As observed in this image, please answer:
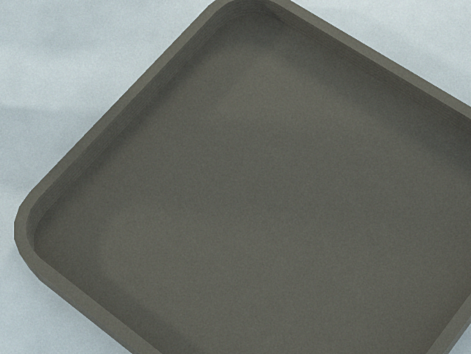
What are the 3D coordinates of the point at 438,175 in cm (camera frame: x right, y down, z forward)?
(11.9, -0.1, 61.0)

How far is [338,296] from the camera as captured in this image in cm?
58.1

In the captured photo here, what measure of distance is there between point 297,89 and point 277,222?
0.091 m

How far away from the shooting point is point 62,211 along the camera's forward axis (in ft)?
2.033

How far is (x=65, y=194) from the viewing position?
0.625 m

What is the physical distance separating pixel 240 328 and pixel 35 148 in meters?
0.176

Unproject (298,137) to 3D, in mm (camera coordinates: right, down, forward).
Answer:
(38, -24, 630)

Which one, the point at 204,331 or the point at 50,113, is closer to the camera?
the point at 204,331

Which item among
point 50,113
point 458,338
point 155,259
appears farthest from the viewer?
point 50,113

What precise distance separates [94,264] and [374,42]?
22.6 centimetres

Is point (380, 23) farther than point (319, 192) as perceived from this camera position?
Yes

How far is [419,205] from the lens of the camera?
23.70 inches

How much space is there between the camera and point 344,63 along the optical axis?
652 millimetres

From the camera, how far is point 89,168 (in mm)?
632

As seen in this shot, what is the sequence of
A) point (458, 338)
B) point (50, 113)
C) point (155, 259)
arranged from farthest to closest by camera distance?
point (50, 113) > point (155, 259) > point (458, 338)

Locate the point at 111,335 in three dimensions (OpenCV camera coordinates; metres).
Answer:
(-0.069, 0.088, 0.579)

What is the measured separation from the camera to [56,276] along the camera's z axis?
58.1 centimetres

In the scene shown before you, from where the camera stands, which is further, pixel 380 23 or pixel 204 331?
pixel 380 23

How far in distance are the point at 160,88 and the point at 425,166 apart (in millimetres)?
171

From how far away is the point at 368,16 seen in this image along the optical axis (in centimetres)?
67.0

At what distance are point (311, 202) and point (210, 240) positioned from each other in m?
0.063

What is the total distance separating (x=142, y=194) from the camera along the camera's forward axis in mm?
621

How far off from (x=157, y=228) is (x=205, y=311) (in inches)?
2.37
